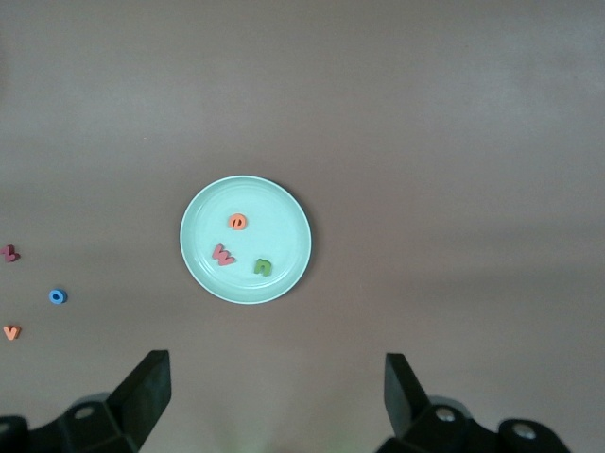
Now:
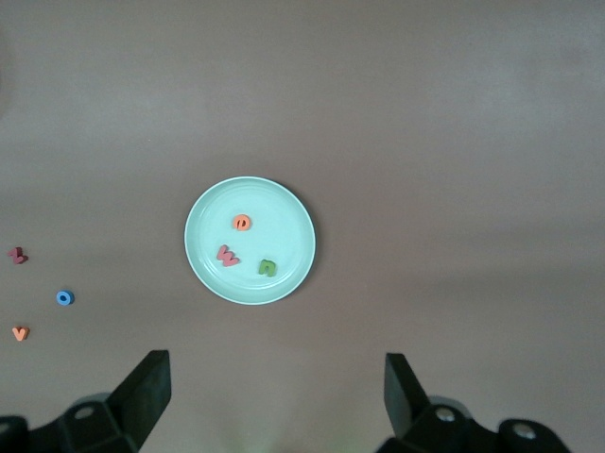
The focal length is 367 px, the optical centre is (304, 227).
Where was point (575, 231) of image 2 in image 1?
[568, 232]
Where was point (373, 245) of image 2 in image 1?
[369, 245]
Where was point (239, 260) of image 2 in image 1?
[235, 260]
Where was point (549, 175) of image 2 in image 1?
[543, 176]
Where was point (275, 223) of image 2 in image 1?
[271, 222]
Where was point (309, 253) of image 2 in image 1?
[305, 252]
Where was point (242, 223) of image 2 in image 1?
[238, 222]
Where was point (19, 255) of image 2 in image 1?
[11, 253]
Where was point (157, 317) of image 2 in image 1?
[151, 316]
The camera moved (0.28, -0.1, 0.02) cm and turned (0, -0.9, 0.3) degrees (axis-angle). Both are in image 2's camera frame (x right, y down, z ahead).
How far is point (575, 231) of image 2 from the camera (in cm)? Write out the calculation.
In image 1: (568, 232)
Lens distortion: small
Corrected for the turn = (568, 232) rotated by (0, 0.9, -0.3) degrees = (577, 231)
Disparity in x = 577 − 575 = 2 px, too small to triangulate
Estimated depth ≈ 52.8 cm
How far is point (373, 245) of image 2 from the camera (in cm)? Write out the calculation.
In image 1: (369, 245)
Lens distortion: small
Corrected for the turn = (369, 245) rotated by (0, 0.9, -0.3) degrees = (375, 245)
Disparity in x = 375 − 373 = 2 px, too small to triangulate
Estimated depth ≈ 55.6 cm
